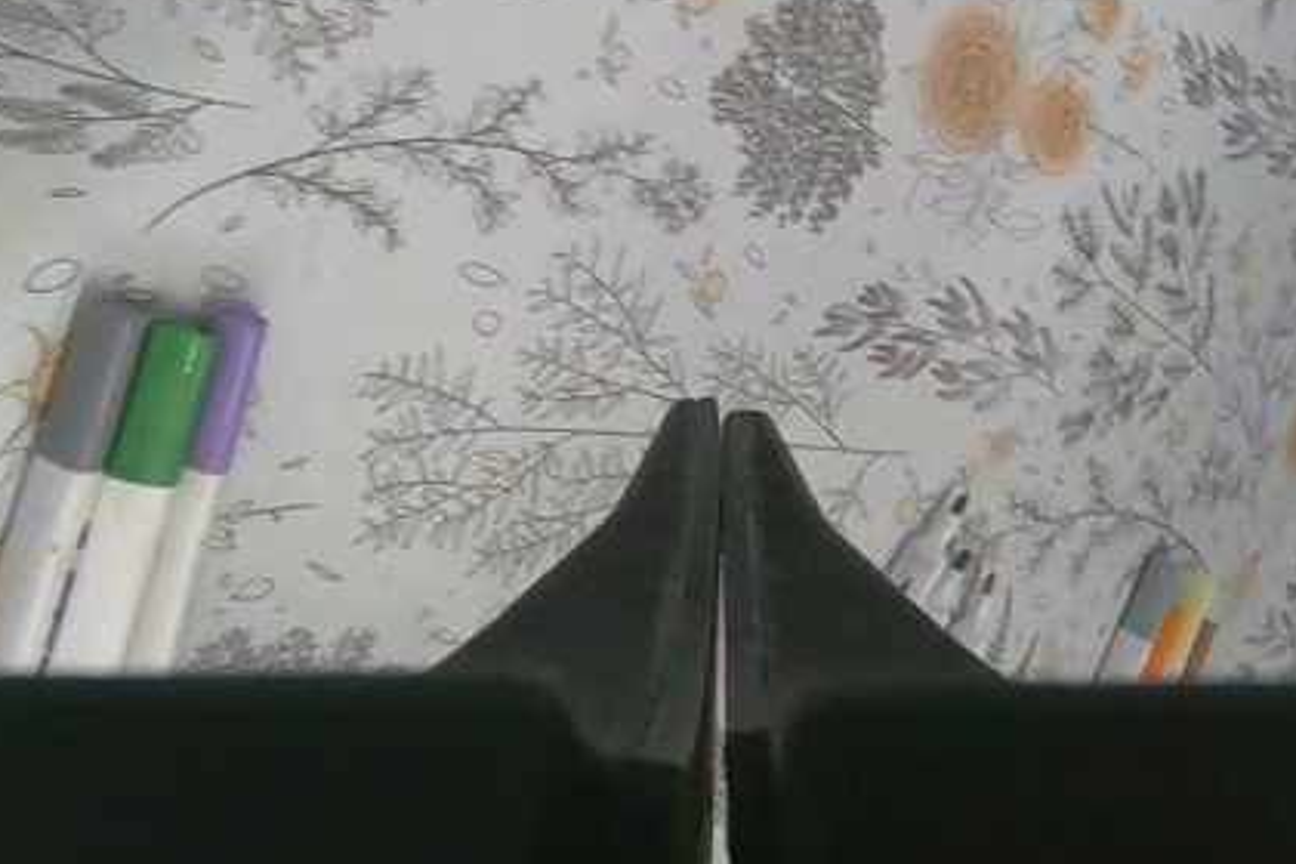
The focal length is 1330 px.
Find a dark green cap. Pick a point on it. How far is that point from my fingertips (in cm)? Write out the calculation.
Where the fingertips would meet: pixel (731, 435), depth ≈ 14.9 cm
Dark green cap: pixel (174, 362), depth ≈ 24.6 cm
Forward = object depth - fingertip depth = 24.6 - 14.9 = 9.7 cm
Right of the fingertips ≈ -10.5 cm
Down from the fingertips ≈ -0.1 cm
Distance = √(forward² + right² + down²) = √(9.7² + (-10.5)² + (-0.1)²) = 14.3 cm
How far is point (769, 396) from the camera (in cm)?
35.5
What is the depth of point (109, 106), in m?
0.241
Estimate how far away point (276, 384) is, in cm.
27.1
